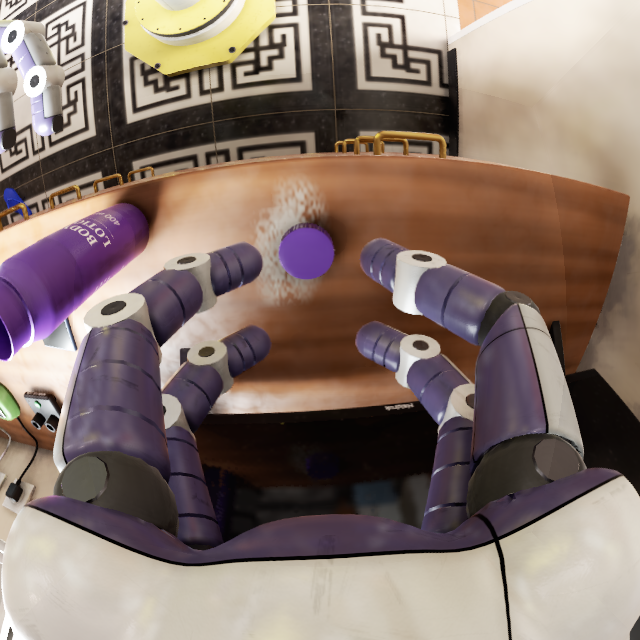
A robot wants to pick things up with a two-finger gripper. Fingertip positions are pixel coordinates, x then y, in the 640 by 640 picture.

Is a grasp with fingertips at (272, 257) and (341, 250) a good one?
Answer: Yes

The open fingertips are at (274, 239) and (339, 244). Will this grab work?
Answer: Yes

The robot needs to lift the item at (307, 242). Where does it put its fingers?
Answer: [[269, 249], [343, 248]]

